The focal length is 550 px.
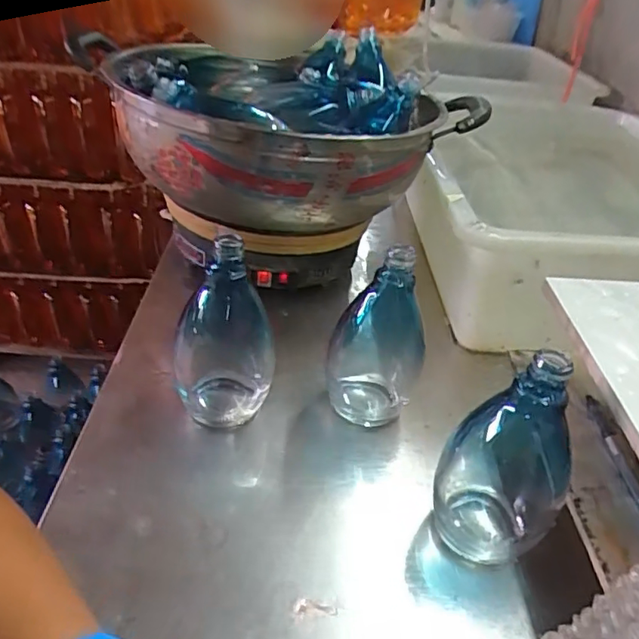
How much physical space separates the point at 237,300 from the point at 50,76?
0.910 m

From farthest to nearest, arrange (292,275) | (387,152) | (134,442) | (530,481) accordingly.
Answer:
(292,275)
(387,152)
(134,442)
(530,481)

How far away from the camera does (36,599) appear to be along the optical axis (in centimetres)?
24.3

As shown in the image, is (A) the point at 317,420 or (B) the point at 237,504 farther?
(A) the point at 317,420

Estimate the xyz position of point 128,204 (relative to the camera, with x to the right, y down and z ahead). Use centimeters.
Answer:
(-38.8, -23.4, 111.5)

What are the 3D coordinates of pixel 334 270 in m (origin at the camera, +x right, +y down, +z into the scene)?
(0.018, -0.056, 0.623)

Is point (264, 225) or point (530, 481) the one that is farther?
point (264, 225)

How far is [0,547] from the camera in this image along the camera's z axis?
259mm

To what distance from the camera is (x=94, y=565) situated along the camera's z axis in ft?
1.059

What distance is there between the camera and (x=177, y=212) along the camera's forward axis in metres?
0.567

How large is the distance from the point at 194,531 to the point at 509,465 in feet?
0.661

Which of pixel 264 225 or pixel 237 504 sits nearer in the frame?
pixel 237 504

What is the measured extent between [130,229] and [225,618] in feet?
3.164

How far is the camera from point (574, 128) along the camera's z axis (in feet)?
2.918

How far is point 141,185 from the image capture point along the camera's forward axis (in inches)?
43.56

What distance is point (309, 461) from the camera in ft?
1.321

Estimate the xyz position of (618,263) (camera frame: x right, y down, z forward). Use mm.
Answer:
(259, -49, 475)

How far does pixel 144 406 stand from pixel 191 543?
132mm

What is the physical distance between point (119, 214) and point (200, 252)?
661 millimetres

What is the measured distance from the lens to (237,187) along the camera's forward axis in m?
0.458

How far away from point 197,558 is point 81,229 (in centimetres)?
102.2

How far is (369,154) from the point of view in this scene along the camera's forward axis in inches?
18.57

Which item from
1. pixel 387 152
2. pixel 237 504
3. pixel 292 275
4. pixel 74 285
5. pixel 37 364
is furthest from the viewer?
pixel 37 364
